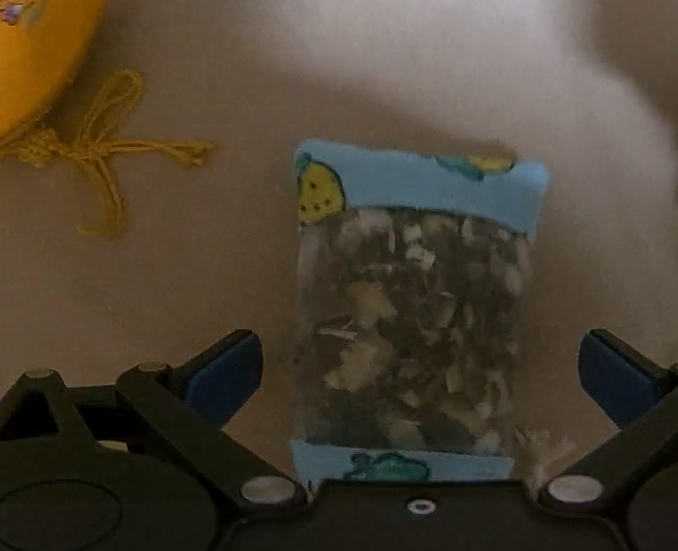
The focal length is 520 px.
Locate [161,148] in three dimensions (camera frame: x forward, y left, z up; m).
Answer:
(0.192, 0.071, 0.048)

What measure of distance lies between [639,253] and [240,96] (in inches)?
6.69

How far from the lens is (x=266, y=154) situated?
7.51 inches

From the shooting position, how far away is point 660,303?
0.176m

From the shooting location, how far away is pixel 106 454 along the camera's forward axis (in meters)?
0.069

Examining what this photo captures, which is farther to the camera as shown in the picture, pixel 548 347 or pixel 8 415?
pixel 548 347

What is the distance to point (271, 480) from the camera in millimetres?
67

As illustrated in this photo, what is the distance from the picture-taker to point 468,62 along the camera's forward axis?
193 millimetres

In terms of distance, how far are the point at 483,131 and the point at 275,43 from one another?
9.2cm

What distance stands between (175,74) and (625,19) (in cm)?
20.4

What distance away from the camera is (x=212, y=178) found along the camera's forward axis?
0.190 metres

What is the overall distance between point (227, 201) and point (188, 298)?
38mm

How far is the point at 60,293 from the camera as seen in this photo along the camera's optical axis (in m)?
0.188

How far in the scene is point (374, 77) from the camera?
0.193 meters

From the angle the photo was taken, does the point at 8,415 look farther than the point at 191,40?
No

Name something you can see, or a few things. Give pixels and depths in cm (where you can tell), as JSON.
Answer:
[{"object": "clear sachet", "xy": [408, 319]}, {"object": "beige blanket", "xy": [420, 52], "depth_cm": 19.4}, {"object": "orange pouch", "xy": [22, 46]}]

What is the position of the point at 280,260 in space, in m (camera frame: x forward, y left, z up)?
(0.185, 0.021, 0.005)
